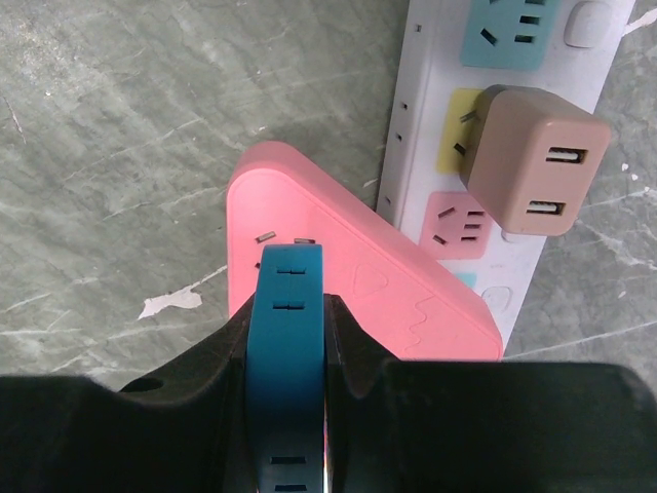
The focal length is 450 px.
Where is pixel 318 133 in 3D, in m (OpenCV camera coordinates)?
(-0.004, -0.050, 0.197)

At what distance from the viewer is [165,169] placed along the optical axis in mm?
192

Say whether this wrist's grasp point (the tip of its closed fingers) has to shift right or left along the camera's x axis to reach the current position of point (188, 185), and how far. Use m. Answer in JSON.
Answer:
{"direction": "left", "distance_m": 0.053}

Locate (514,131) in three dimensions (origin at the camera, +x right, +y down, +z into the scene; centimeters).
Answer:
(5.9, -3.7, 14.3)

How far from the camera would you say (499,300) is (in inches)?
8.97

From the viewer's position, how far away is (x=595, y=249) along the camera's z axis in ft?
0.87

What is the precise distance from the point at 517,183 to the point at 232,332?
0.322ft

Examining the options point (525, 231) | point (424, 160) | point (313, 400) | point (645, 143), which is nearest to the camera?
point (313, 400)

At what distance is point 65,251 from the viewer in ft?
0.66

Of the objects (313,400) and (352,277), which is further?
(352,277)

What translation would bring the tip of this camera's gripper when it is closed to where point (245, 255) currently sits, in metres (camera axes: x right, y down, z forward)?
(-0.021, -0.015, 0.015)

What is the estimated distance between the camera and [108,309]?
22.0cm

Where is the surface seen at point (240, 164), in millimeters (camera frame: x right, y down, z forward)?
(-31, -29, 158)

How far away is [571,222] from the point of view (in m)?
0.15

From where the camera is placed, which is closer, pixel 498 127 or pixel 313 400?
pixel 313 400

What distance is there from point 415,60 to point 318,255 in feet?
0.31

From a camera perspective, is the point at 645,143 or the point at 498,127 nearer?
the point at 498,127

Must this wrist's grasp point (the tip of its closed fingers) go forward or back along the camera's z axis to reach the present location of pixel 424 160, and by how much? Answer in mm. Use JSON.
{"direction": "forward", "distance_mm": 31}

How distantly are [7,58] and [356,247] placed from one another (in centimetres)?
14.7

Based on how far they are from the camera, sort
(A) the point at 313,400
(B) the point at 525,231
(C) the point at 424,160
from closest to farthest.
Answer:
(A) the point at 313,400 → (B) the point at 525,231 → (C) the point at 424,160

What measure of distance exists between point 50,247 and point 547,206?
205 millimetres

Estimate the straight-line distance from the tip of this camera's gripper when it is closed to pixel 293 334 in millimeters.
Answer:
50

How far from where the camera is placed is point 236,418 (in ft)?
0.29

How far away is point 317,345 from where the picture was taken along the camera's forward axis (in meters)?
0.10

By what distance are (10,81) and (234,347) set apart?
0.482ft

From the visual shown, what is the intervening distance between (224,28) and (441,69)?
8.4cm

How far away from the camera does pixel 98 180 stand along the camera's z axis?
18.8 cm
